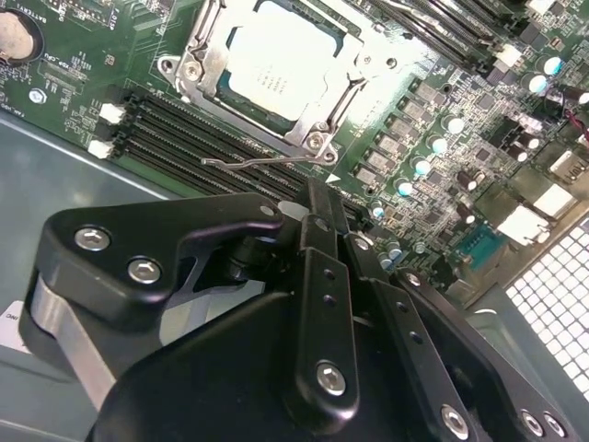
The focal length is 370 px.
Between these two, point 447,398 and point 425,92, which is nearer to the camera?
point 447,398

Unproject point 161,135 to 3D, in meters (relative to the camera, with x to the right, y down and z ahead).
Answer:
(-0.071, -0.045, 0.195)

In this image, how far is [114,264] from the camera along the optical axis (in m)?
0.068

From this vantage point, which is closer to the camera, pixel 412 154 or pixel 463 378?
pixel 463 378

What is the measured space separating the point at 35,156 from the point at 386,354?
7.47 inches

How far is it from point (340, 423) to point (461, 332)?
0.056 meters

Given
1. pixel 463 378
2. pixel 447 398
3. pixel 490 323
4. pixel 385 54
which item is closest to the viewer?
pixel 447 398

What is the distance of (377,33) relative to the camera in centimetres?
17.2

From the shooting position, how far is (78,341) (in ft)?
0.216

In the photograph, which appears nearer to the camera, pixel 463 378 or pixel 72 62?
pixel 463 378

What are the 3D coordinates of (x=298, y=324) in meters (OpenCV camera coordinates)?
(0.001, 0.021, 0.073)

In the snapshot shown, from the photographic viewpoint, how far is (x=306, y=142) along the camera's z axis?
19.4 centimetres

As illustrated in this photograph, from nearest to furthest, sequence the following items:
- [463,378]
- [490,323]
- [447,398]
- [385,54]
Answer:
[447,398]
[463,378]
[385,54]
[490,323]

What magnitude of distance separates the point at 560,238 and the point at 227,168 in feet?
0.594

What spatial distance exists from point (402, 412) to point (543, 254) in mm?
167

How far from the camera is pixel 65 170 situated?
18.3 cm

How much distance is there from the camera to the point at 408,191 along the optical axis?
0.672 feet

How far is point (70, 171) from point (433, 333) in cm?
18.3

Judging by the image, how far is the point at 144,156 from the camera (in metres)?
0.200

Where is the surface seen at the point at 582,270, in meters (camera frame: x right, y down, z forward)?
(0.137, 0.024, 0.170)

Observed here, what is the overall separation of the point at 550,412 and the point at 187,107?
18.7cm

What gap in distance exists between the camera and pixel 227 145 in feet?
0.651

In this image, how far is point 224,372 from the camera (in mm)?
63
